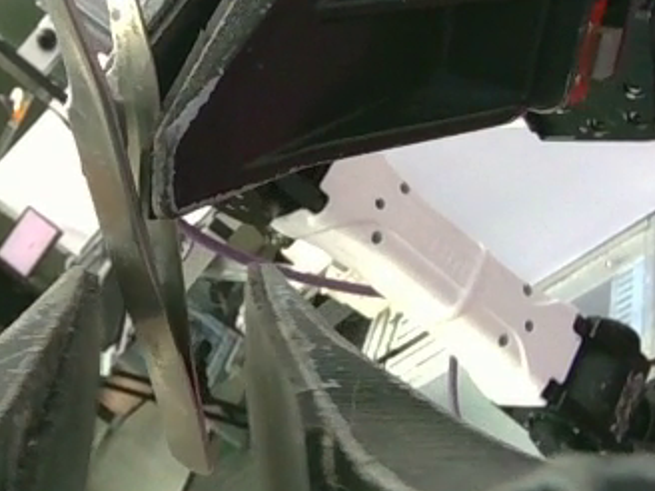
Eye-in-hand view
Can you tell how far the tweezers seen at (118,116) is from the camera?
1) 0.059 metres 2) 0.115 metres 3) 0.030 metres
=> 2
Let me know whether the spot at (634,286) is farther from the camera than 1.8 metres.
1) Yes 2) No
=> 2
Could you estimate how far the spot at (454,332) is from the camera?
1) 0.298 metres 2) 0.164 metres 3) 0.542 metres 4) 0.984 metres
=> 3
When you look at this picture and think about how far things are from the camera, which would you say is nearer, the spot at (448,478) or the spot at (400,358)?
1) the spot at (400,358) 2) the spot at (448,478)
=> 2
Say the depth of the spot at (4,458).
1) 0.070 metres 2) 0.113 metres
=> 1
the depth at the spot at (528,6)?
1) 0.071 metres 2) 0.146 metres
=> 2
